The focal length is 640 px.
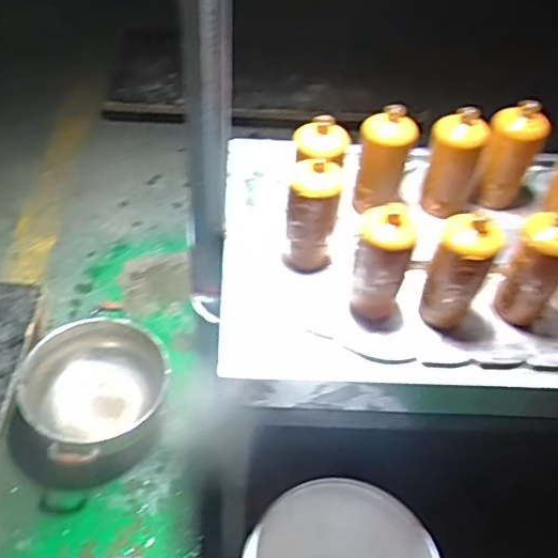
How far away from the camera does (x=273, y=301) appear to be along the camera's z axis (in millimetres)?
1033

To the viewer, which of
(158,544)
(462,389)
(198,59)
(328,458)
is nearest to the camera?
(198,59)

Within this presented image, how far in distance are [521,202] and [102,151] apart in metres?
1.506

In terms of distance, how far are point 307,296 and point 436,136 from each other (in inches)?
13.72

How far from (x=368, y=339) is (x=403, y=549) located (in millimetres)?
467

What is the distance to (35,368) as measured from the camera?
1.423 m

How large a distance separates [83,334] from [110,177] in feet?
2.760

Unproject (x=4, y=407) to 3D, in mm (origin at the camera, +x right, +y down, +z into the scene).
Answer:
(-626, 294, 1440)

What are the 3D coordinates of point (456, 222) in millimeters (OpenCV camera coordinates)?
(234, -74, 863)

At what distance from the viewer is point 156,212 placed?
2.064m

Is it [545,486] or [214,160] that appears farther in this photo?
[545,486]

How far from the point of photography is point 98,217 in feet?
6.729

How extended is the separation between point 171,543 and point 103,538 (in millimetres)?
147

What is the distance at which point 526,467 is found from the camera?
149.7 cm

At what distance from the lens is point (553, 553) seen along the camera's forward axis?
1601mm

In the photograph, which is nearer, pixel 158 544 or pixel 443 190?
pixel 443 190

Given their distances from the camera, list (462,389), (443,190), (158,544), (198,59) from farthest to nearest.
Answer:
(158,544), (443,190), (462,389), (198,59)

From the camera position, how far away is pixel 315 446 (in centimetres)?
166.7

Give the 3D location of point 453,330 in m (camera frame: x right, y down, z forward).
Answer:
(0.257, 0.076, 0.969)

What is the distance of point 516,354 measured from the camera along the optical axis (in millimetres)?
949

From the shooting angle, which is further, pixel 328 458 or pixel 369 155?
pixel 328 458

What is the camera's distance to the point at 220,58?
816mm

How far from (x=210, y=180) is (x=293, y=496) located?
0.652 metres
